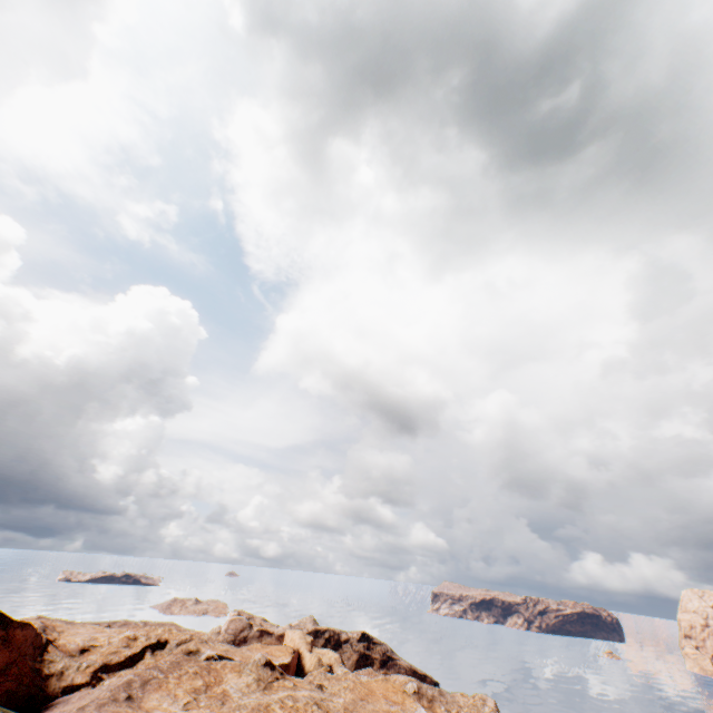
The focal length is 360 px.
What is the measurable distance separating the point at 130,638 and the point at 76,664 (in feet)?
37.4

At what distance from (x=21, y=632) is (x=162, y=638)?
26.4m

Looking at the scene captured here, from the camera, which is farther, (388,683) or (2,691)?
(388,683)

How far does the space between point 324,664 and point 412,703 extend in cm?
3321

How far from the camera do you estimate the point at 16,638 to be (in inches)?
1614

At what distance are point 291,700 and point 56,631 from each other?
4847 cm

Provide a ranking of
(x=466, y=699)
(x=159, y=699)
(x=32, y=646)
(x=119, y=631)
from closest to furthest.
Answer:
(x=159, y=699) < (x=32, y=646) < (x=466, y=699) < (x=119, y=631)

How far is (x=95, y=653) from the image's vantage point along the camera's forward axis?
54156 millimetres

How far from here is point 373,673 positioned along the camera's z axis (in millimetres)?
64000

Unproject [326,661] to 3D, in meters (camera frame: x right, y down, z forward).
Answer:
(-6.02, 62.13, 72.69)

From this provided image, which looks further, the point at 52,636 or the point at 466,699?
the point at 466,699

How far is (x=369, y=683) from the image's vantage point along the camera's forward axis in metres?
47.8

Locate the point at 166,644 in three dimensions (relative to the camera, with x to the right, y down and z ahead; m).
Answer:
(-32.83, 49.78, 61.62)

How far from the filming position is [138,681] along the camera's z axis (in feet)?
135

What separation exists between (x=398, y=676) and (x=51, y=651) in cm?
5424

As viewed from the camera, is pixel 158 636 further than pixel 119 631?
No

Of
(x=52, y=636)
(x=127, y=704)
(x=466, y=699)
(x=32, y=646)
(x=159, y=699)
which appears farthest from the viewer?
(x=466, y=699)

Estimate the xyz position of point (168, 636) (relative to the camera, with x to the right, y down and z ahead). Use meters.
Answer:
(-33.31, 49.71, 63.25)

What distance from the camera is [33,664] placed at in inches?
1753

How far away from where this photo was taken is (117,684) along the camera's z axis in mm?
40000

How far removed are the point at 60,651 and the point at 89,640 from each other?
23.8 feet

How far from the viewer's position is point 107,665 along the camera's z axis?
1986 inches

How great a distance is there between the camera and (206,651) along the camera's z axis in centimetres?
5550
